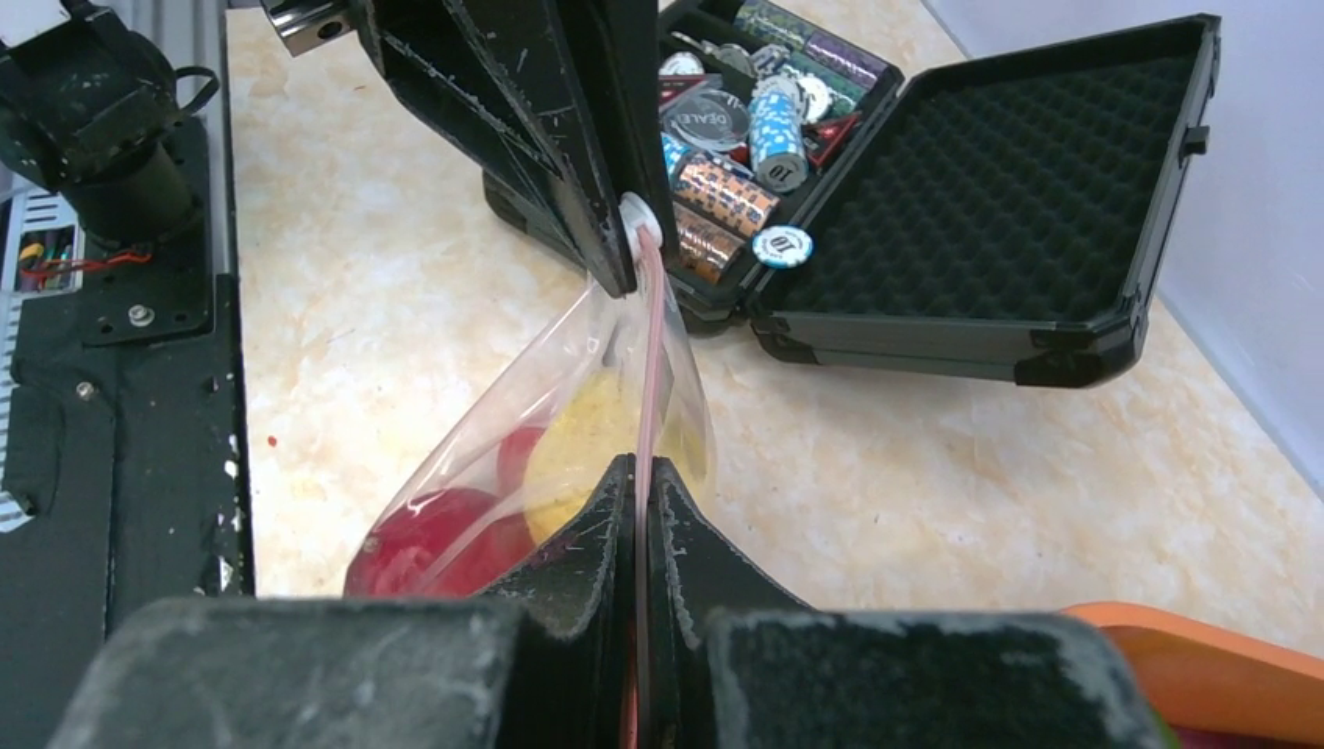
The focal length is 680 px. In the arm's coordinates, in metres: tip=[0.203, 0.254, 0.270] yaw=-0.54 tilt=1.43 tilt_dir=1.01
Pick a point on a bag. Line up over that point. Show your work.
Bag: at (503, 484)
Going straight down, the gripper lands at: (572, 666)
Error right in the image ≈ -0.037 m
Error up in the image ≈ 0.036 m
Image right, in the arm's axes = (cos(yaw), sin(yaw)) = (cos(-0.54), sin(-0.54)) = (0.858, -0.514)
Image up, in the arm's axes = (-sin(yaw), cos(yaw)) = (0.514, 0.858)
Move = error right × image right + error up × image up = -0.037 × (0.858, -0.514) + 0.036 × (0.514, 0.858) = (-0.013, 0.050) m
New position = tip + move = (0.203, 0.254) + (-0.013, 0.050) = (0.190, 0.304) m
Distance to move = √((-0.013)² + 0.050²) = 0.052 m
Lined up before the move (within 0.02 m)? 0.052 ≥ 0.02, so no
